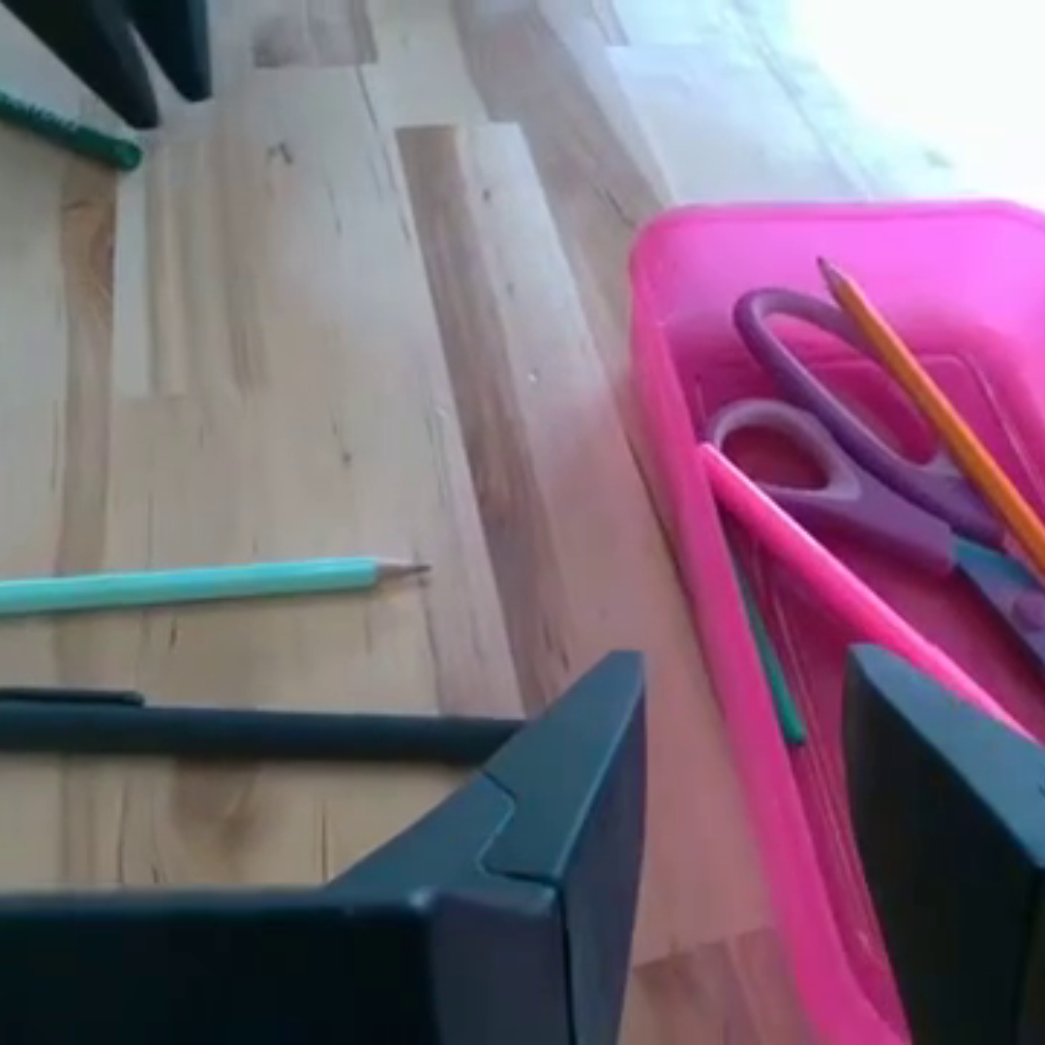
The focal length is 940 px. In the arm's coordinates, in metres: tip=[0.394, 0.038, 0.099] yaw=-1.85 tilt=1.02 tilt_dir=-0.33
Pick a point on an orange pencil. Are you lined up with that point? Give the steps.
Orange pencil: at (1014, 509)
Where the gripper would land if it went straight down: (662, 923)
Offset right in the image ≈ 0.092 m
Offset up in the image ≈ 0.101 m
Image right, in the arm's axes = (cos(yaw), sin(yaw)) = (cos(-1.85), sin(-1.85)) = (-0.276, -0.961)
Image up, in the arm's axes = (-sin(yaw), cos(yaw)) = (0.961, -0.276)
Move = offset right × image right + offset up × image up = 0.092 × (-0.276, -0.961) + 0.101 × (0.961, -0.276) = (0.072, -0.116) m
Goal = tip + move = (0.394, 0.038) + (0.072, -0.116) = (0.466, -0.078) m
Distance to move = √(0.072² + (-0.116)²) = 0.137 m
Lined up (within 0.02 m)? 0.137 ≥ 0.02, so no
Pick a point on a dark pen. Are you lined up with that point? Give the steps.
Dark pen: at (201, 735)
Where the gripper would land if it went straight down: (662, 923)
Offset right in the image ≈ -0.096 m
Offset up in the image ≈ 0.032 m
Image right, in the arm's axes = (cos(yaw), sin(yaw)) = (cos(-1.85), sin(-1.85)) = (-0.276, -0.961)
Image up, in the arm's axes = (-sin(yaw), cos(yaw)) = (0.961, -0.276)
Move = offset right × image right + offset up × image up = -0.096 × (-0.276, -0.961) + 0.032 × (0.961, -0.276) = (0.057, 0.083) m
Goal = tip + move = (0.394, 0.038) + (0.057, 0.083) = (0.451, 0.121) m
Distance to move = √(0.057² + 0.083²) = 0.101 m
Lined up (within 0.02 m)? 0.101 ≥ 0.02, so no
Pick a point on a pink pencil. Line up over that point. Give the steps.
Pink pencil: at (834, 593)
Where the gripper would land if it went straight down: (662, 923)
Offset right in the image ≈ 0.041 m
Offset up in the image ≈ 0.072 m
Image right, in the arm's axes = (cos(yaw), sin(yaw)) = (cos(-1.85), sin(-1.85)) = (-0.276, -0.961)
Image up, in the arm's axes = (-sin(yaw), cos(yaw)) = (0.961, -0.276)
Move = offset right × image right + offset up × image up = 0.041 × (-0.276, -0.961) + 0.072 × (0.961, -0.276) = (0.058, -0.059) m
Goal = tip + move = (0.394, 0.038) + (0.058, -0.059) = (0.452, -0.021) m
Distance to move = √(0.058² + (-0.059)²) = 0.083 m
Lined up to begin with (within 0.02 m)? 0.083 ≥ 0.02, so no
